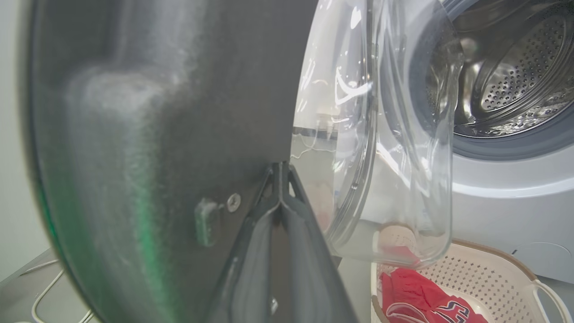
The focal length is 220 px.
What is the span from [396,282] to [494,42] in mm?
726

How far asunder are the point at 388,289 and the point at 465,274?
17.6 cm

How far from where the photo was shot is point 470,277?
1.572ft

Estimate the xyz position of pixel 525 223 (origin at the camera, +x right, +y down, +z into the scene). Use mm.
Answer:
(520, 146, 445)

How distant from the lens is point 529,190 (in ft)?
1.378

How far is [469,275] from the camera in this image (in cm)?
47.9

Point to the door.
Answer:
(412, 179)

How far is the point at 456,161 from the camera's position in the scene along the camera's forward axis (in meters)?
0.464

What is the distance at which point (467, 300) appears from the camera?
0.487 metres

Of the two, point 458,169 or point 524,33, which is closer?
point 458,169

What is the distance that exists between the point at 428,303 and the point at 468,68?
2.224 ft

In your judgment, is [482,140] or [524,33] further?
[524,33]

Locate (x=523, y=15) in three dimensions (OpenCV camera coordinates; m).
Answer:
(0.648, -0.380, 0.545)

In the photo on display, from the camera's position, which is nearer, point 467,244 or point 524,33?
point 467,244

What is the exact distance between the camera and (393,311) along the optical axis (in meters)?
0.421

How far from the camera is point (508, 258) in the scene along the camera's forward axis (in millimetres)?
420

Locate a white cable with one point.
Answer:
[48,288]

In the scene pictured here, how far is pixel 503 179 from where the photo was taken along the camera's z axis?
1.439 ft

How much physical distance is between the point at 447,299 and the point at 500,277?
132 millimetres
